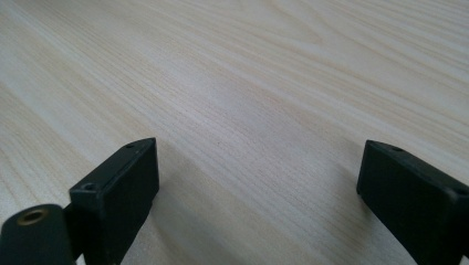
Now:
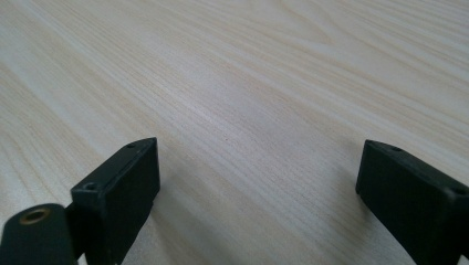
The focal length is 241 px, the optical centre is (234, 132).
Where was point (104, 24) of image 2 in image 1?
[93, 28]
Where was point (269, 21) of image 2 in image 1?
[259, 22]
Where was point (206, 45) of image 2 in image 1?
[196, 48]
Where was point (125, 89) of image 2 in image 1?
[115, 94]
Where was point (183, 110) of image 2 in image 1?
[174, 114]
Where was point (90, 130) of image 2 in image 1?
[79, 137]
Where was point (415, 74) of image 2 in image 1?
[406, 72]
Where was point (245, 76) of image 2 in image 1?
[236, 78]
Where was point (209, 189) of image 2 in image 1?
[202, 194]
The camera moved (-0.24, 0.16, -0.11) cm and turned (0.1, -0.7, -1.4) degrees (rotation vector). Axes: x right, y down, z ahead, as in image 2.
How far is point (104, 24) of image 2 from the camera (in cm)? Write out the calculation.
In image 1: (93, 28)
Lens distortion: small
With the camera's turn undone = (93, 28) rotated by (-0.1, 0.7, 1.4) degrees = (100, 26)
Disparity in x = 100 − 104 = -4 px, too small to triangulate
Depth ≈ 15.2 cm
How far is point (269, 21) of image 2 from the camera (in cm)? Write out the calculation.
In image 1: (259, 22)
Lens distortion: small
With the camera's turn undone = (259, 22) rotated by (-0.1, 0.7, 1.4) degrees = (265, 23)
Disparity in x = 265 − 269 = -4 px, too small to triangulate
Depth ≈ 15.3 cm
